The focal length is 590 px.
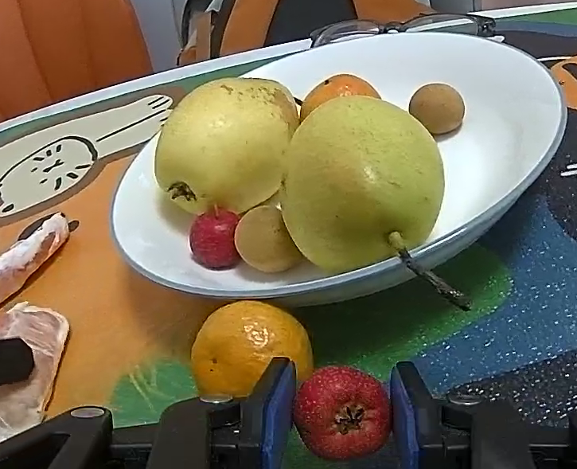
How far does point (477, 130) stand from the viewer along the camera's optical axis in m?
0.267

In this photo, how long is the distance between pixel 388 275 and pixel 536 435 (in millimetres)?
99

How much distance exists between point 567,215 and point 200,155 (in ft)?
0.511

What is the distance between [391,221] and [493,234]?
0.070 m

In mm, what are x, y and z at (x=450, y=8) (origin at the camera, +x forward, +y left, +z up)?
(668, -193, 276)

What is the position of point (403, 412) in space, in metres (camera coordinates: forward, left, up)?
(0.109, -0.022, -0.034)

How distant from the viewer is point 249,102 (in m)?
0.258

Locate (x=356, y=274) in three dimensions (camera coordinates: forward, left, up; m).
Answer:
(0.178, -0.021, -0.012)

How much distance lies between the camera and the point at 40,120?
1.856 feet

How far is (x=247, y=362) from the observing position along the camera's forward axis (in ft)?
0.566

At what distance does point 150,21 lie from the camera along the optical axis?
1126 millimetres

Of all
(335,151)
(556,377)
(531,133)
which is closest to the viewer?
(556,377)

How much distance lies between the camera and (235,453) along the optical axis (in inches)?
3.74

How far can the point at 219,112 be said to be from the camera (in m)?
0.254

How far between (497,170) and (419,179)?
0.068 meters

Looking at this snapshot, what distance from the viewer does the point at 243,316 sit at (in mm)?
182

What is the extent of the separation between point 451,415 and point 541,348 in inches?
3.78

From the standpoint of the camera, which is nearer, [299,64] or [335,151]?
[335,151]

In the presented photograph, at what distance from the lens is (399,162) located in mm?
184

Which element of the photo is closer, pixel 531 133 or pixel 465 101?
pixel 531 133

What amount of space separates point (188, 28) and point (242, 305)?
2.421 feet

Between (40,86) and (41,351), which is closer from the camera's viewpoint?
(41,351)

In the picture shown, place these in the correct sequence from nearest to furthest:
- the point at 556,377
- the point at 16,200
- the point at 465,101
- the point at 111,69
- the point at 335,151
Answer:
1. the point at 556,377
2. the point at 335,151
3. the point at 465,101
4. the point at 16,200
5. the point at 111,69
